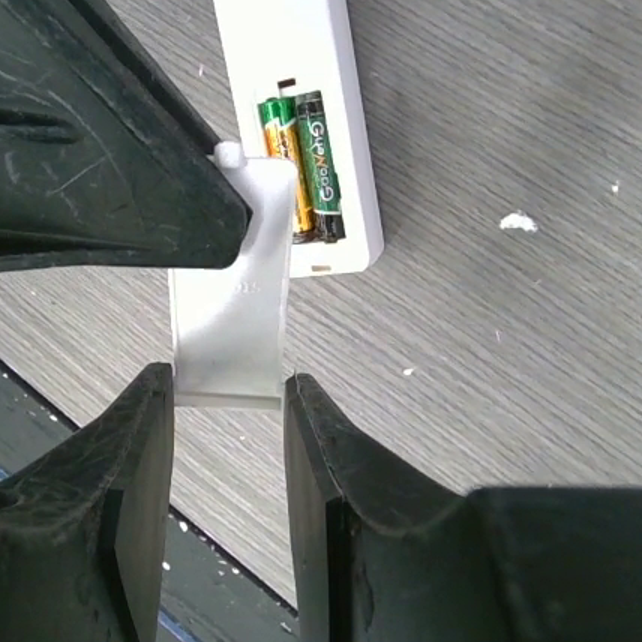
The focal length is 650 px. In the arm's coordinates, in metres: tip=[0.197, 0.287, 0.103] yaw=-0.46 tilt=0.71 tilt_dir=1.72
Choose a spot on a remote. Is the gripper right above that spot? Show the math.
Remote: pixel (275, 11)
Where the gripper would land: (230, 380)
Offset right in the image ≈ -0.019 m (measured in the arm's xy plane; from this camera angle, the point appears right of the landing spot)
Offset up in the image ≈ 0.085 m
Image right, in the arm's axes = (cos(yaw), sin(yaw)) = (cos(-0.46), sin(-0.46)) = (0.896, -0.444)
Image up, in the arm's axes = (-sin(yaw), cos(yaw)) = (0.444, 0.896)
Move = offset right × image right + offset up × image up = -0.019 × (0.896, -0.444) + 0.085 × (0.444, 0.896) = (0.021, 0.085) m
New position = tip + move = (0.197, 0.287) + (0.021, 0.085) = (0.218, 0.372) m
Distance to move = √(0.021² + 0.085²) = 0.088 m
Lined up (within 0.02 m)? 0.088 ≥ 0.02, so no
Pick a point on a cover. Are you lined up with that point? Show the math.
Cover: pixel (234, 311)
Where the gripper would land: (230, 380)
Offset right in the image ≈ 0.005 m
Offset up in the image ≈ 0.019 m
Image right, in the arm's axes = (cos(yaw), sin(yaw)) = (cos(-0.46), sin(-0.46)) = (0.896, -0.444)
Image up, in the arm's axes = (-sin(yaw), cos(yaw)) = (0.444, 0.896)
Move = offset right × image right + offset up × image up = 0.005 × (0.896, -0.444) + 0.019 × (0.444, 0.896) = (0.013, 0.015) m
New position = tip + move = (0.197, 0.287) + (0.013, 0.015) = (0.210, 0.302) m
Distance to move = √(0.013² + 0.015²) = 0.01985 m
Lined up (within 0.02 m)? 0.01985 < 0.02, so yes
